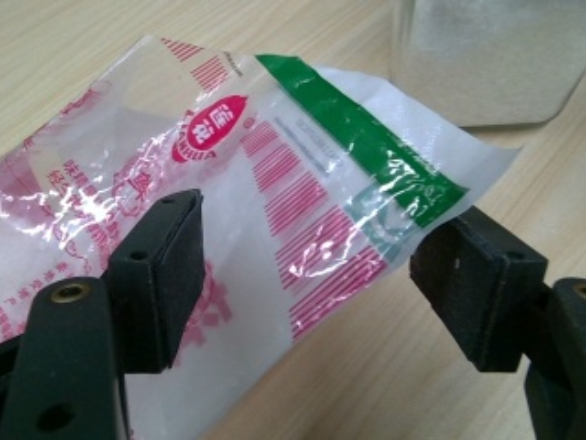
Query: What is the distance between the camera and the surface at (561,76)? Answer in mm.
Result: 155 mm
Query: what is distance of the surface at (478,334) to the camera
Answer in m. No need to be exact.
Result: 0.08 m
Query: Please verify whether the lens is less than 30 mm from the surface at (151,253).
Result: no
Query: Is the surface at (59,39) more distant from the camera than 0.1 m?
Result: yes
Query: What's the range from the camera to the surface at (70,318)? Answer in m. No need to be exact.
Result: 0.06 m
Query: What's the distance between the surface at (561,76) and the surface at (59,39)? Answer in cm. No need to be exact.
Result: 30 cm
